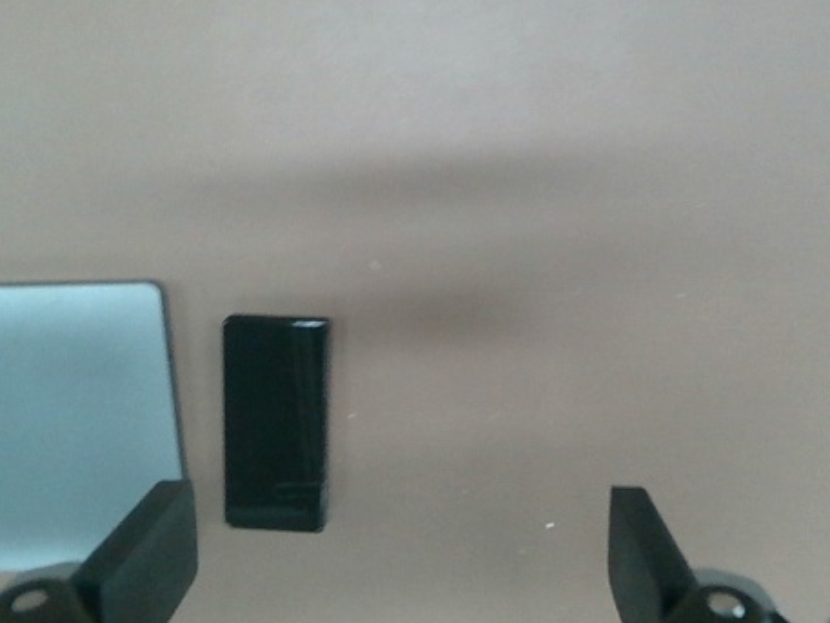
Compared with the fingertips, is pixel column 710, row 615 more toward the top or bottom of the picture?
bottom

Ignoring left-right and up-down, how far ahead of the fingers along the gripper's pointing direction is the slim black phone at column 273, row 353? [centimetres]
approx. 31.5 cm

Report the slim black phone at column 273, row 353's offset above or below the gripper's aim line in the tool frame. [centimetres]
5.0 cm down

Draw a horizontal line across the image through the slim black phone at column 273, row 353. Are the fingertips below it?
yes

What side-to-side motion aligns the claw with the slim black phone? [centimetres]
11.2 cm to the left

